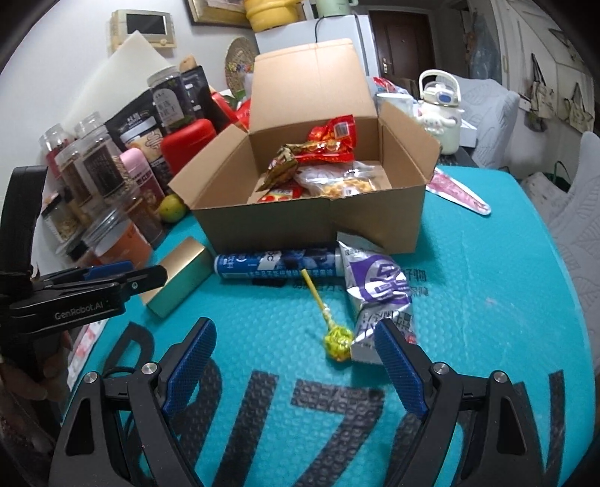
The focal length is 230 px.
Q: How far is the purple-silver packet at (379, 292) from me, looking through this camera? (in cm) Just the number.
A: 17.0
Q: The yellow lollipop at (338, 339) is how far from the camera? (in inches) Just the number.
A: 6.3
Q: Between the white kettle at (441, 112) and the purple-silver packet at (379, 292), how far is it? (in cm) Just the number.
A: 41.6
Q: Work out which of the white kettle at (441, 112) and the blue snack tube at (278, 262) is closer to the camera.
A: blue snack tube
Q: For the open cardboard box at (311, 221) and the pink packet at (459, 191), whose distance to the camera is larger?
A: pink packet
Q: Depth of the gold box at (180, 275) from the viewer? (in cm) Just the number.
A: 23.7
